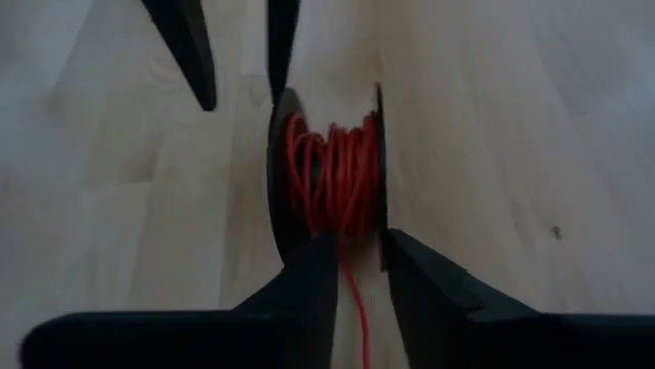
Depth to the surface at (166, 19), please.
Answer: approximately 112 mm
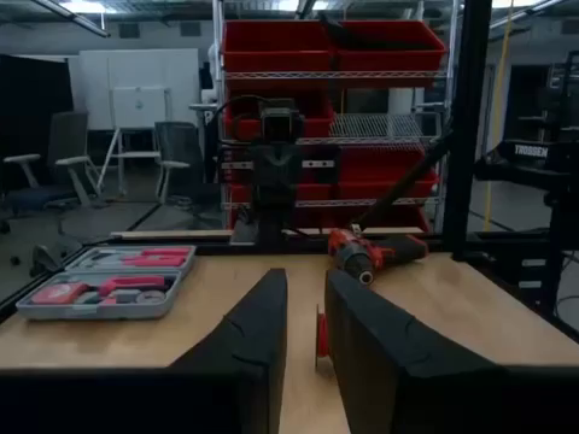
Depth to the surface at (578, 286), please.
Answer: approximately 2623 mm
